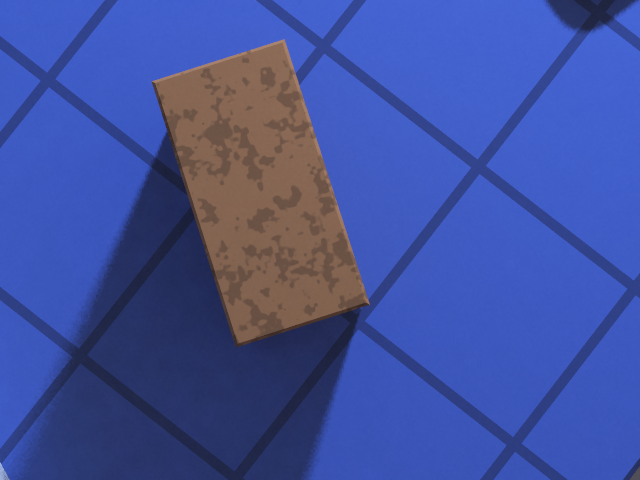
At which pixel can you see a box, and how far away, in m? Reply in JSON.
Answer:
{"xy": [260, 193], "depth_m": 0.339}

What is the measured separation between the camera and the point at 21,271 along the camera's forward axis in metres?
0.395

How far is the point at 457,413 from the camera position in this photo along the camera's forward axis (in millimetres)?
393

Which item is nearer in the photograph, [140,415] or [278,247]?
[278,247]

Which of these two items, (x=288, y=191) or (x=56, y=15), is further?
(x=56, y=15)

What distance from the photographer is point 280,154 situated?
339mm

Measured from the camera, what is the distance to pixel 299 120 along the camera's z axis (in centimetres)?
34.0

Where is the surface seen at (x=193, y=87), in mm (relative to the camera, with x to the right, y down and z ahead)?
(-31, -38, 340)

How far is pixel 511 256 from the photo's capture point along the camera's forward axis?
1.297 ft

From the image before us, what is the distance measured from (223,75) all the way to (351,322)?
9.0 cm

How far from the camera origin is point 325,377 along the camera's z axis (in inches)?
15.50

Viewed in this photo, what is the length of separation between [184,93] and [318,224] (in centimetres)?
4.6

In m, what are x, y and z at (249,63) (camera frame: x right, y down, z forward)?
(-0.017, -0.044, 0.340)

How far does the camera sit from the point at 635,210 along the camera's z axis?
39.6cm

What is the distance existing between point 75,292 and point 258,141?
0.087 meters

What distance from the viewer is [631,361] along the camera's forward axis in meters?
0.394

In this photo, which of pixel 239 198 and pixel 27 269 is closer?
pixel 239 198
